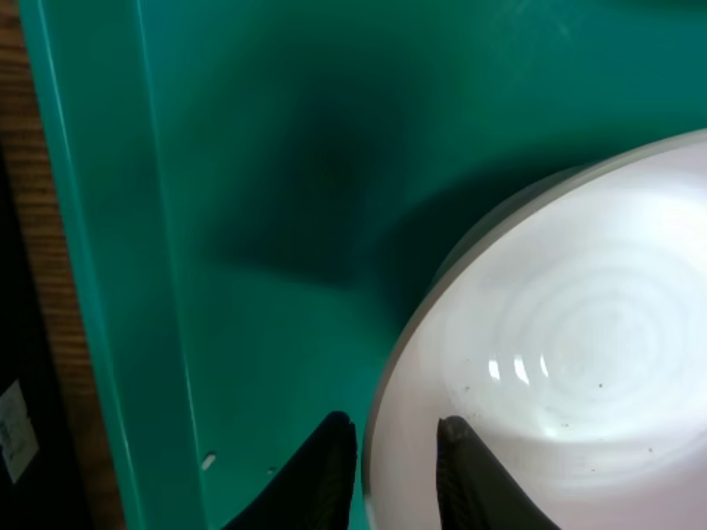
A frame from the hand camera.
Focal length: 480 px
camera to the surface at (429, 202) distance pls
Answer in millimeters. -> 117 mm
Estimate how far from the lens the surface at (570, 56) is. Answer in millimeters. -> 103 mm
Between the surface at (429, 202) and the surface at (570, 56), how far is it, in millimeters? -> 46 mm
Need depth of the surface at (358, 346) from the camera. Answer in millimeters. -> 132 mm
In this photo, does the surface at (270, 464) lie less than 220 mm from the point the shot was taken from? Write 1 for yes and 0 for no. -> 1
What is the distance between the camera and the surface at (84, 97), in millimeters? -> 107 mm
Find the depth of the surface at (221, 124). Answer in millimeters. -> 116 mm
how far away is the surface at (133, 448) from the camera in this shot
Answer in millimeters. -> 134 mm
